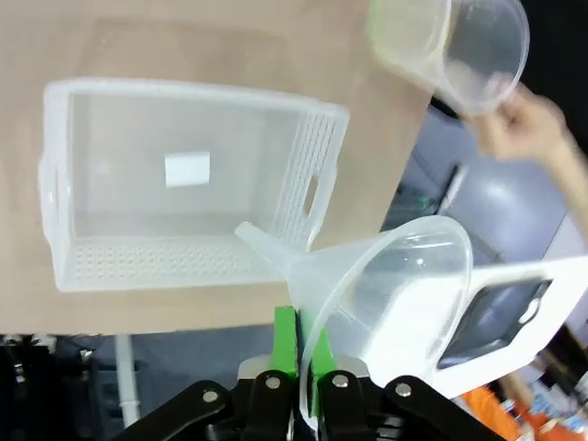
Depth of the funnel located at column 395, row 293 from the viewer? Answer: ~174 mm.
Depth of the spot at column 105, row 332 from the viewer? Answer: ~506 mm.
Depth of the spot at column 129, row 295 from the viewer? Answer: ~491 mm.
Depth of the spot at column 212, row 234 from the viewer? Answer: ~496 mm.
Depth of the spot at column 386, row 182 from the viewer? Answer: ~567 mm.
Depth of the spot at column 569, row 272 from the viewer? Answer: ~1134 mm.
